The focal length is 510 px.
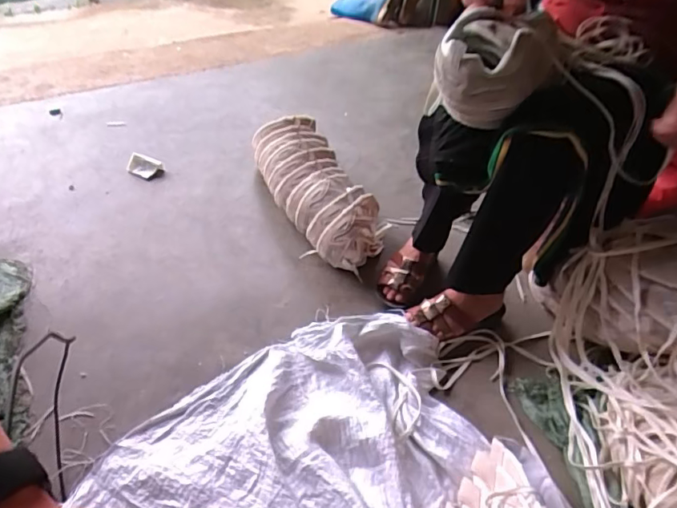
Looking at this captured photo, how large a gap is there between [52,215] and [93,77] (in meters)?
0.648

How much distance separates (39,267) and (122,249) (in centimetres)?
17.2

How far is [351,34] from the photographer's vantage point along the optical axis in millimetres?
1975

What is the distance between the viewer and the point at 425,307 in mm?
1033

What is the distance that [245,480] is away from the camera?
2.590ft

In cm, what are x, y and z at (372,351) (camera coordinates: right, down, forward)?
(6.6, 19.0, 98.9)

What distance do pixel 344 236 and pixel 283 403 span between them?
379 millimetres

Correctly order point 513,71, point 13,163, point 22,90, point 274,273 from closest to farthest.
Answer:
point 513,71 → point 274,273 → point 13,163 → point 22,90

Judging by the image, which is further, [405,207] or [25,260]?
[405,207]

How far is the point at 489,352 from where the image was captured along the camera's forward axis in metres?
1.018

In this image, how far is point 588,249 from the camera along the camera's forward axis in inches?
35.08

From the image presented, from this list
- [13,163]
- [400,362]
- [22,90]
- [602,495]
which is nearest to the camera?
[602,495]

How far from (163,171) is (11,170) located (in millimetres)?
379

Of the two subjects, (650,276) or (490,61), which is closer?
(490,61)

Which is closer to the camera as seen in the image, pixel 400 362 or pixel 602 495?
pixel 602 495

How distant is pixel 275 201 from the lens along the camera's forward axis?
126.7 centimetres

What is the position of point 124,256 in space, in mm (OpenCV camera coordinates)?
(-481, 6, 1107)

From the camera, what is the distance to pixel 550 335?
1.040 meters

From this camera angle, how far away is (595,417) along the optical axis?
0.884m

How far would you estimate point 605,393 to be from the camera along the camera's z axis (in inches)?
34.65

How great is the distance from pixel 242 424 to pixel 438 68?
2.114 feet

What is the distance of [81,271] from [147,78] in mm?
824

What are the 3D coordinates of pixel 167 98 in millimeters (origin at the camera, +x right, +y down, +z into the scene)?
(-543, -490, 1568)
